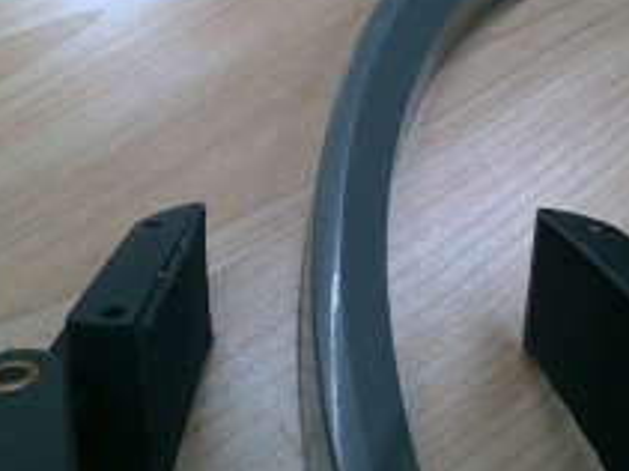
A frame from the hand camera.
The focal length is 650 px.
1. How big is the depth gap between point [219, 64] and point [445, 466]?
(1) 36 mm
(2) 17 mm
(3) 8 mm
1
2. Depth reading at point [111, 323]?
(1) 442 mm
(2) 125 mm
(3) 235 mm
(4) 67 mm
4
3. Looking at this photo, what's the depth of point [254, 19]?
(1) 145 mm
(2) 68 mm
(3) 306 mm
1
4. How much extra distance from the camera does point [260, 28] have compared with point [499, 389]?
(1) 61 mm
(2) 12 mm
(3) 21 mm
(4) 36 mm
4
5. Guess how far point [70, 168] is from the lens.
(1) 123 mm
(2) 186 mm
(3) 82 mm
1
